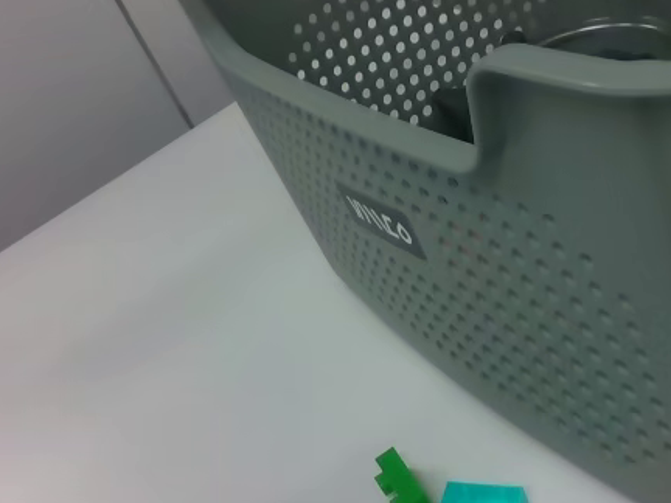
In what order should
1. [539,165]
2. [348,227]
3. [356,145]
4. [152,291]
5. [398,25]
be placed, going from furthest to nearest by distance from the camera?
[152,291]
[398,25]
[348,227]
[356,145]
[539,165]

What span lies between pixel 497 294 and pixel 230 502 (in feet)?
0.604

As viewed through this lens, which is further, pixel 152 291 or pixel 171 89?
pixel 171 89

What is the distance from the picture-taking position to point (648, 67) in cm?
18.1

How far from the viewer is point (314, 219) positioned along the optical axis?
460mm

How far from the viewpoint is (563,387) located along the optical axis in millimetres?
307

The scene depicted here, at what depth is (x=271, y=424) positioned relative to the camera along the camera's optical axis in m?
0.450

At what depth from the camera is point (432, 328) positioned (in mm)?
382

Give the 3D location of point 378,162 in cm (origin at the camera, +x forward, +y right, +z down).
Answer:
(31.6, 1.4, -3.0)

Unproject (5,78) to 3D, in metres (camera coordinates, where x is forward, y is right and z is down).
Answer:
(0.804, -0.269, -0.141)

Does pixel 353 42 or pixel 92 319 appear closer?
pixel 353 42

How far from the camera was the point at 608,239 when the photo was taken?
0.748 feet

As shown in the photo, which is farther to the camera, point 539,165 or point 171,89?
point 171,89

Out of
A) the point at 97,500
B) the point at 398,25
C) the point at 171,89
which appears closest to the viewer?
the point at 97,500

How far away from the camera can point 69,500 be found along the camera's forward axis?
1.543 feet

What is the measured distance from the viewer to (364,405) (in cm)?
43.3

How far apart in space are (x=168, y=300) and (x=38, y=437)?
0.354ft

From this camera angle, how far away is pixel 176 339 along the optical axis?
21.26 inches

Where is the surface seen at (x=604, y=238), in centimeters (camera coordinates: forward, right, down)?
(22.9, 6.6, -0.3)

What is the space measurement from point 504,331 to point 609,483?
0.237 ft

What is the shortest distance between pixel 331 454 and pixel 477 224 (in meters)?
0.174

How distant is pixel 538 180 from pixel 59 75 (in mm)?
663

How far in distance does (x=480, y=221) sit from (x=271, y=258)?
0.297m
